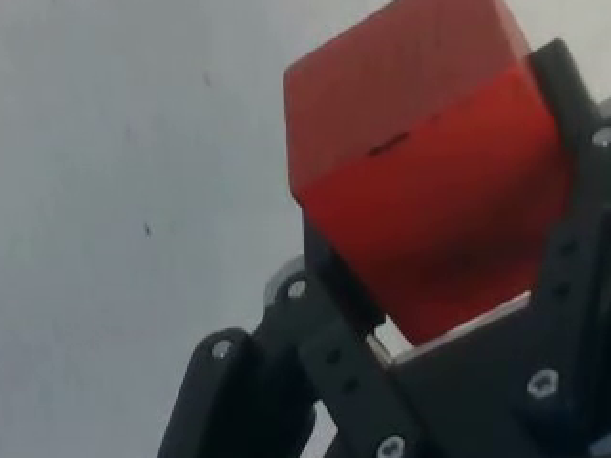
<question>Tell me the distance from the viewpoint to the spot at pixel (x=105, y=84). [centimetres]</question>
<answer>42.7 cm.</answer>
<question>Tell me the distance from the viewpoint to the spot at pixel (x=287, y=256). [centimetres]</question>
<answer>47.0 cm.</answer>
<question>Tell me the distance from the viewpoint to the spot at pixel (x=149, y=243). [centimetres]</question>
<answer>46.4 cm.</answer>
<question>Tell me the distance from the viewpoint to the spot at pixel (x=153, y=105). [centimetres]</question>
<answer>43.2 cm.</answer>
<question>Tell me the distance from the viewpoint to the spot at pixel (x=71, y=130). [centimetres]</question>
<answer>43.6 cm.</answer>
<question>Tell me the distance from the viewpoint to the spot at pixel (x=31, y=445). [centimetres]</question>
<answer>52.1 cm.</answer>
